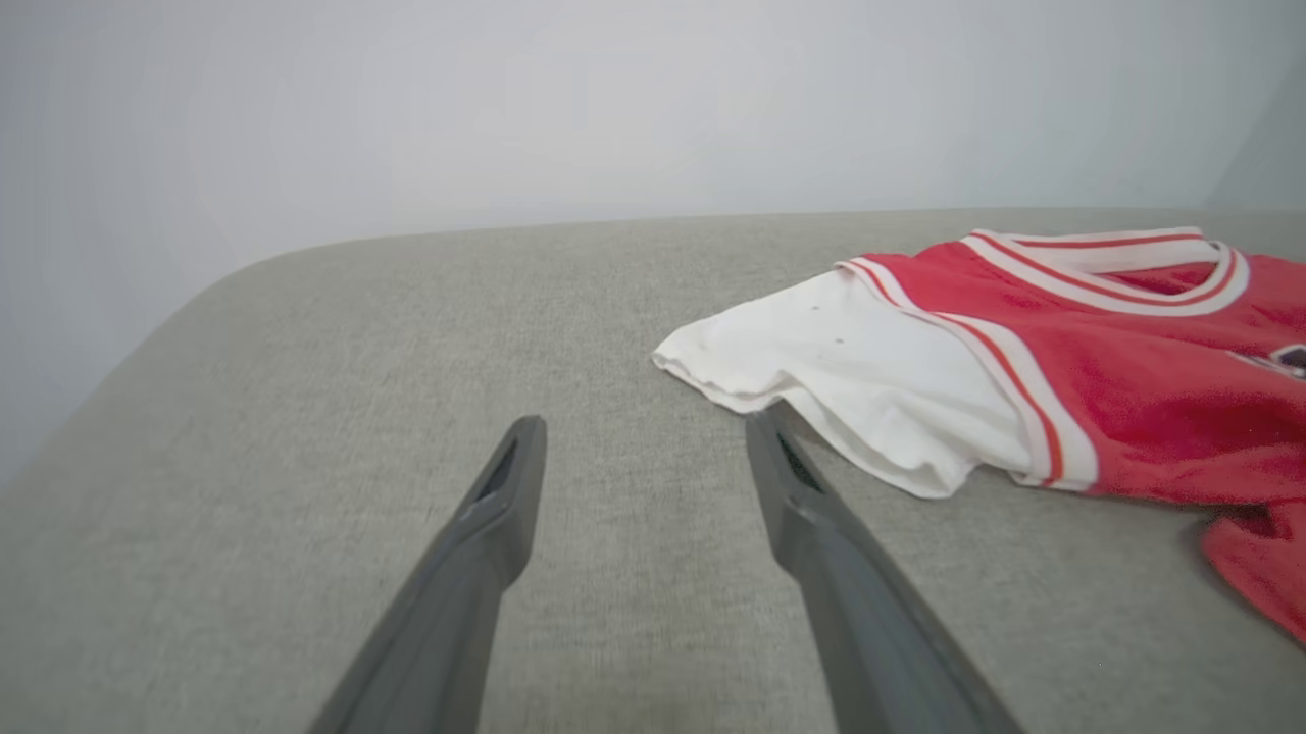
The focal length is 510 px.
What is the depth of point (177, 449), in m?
0.22
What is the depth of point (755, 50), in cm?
43.6
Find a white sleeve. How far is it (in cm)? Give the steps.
Location: (813, 348)
Opposite edges: (725, 311), (1027, 451)
Span in the image = √((1027 − 725)² + (451 − 311)²) = 333 px
Physical span ≈ 13.4 cm
Distance = focal length × physical span / span in the image = 510 × 13.4 / 333 = 20.5 cm
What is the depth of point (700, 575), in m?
0.16
